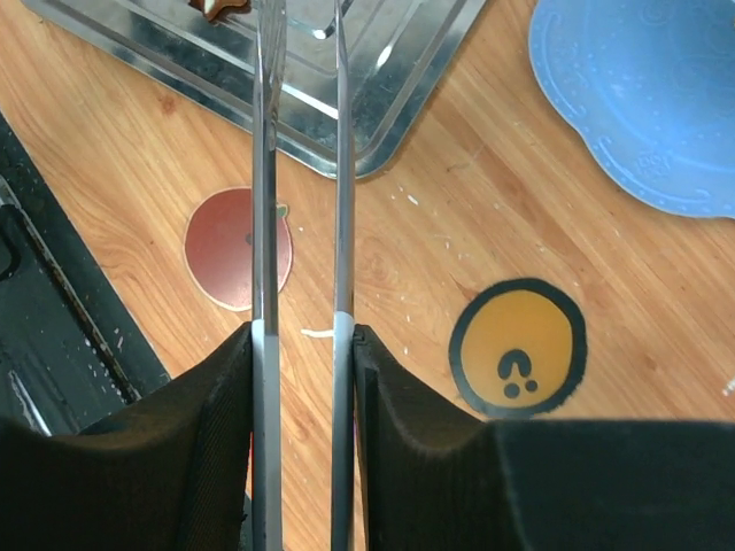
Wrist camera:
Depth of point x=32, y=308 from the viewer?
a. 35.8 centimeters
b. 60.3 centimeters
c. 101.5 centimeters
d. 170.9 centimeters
a
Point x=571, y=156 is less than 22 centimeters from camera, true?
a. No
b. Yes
a
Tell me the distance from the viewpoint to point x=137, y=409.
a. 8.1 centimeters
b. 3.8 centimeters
a
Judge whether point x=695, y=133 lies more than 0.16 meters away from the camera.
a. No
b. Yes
b
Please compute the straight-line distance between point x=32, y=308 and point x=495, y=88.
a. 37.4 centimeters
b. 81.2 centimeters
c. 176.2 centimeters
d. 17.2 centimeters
a
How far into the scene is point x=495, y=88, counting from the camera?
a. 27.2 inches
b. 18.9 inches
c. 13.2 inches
c
